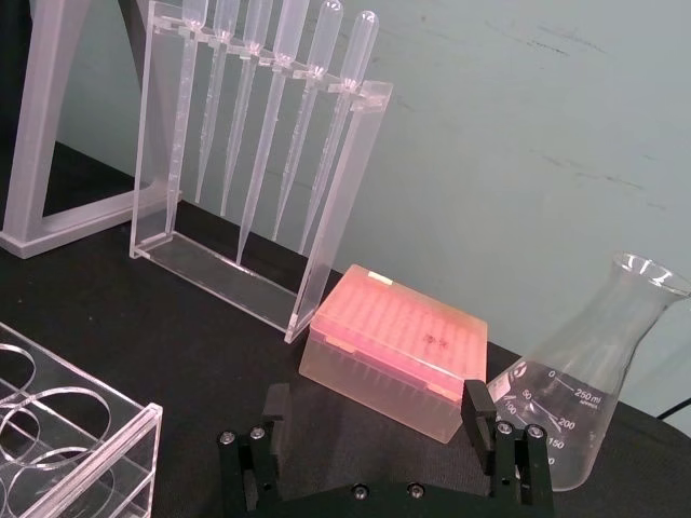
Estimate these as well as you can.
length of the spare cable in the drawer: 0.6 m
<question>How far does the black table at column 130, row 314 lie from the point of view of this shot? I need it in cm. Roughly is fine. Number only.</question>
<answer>29</answer>
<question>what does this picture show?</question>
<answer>a black gripper in front of some lab gear on a dark table, including droppers in a clear rack, a pink-topped box and a glass flask.</answer>
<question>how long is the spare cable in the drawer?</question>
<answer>0.6 m</answer>
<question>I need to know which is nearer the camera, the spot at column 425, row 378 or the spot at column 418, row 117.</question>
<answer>spot at column 425, row 378</answer>
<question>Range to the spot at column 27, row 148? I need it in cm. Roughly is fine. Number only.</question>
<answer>28</answer>
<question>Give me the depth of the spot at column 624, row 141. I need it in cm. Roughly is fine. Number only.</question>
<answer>53</answer>
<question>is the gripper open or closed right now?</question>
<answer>it's open, with a wide gap between its fingers.</answer>
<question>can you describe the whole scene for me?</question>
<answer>it's a lab-style setup on a black surface against a pale wall. a clear rack holds a row of plastic droppers, with a pinkish lidded box and a glass flask to the right of it. part of another clear rack with round holes is at the lower left, and a black gripper reaches in from the bottom.</answer>
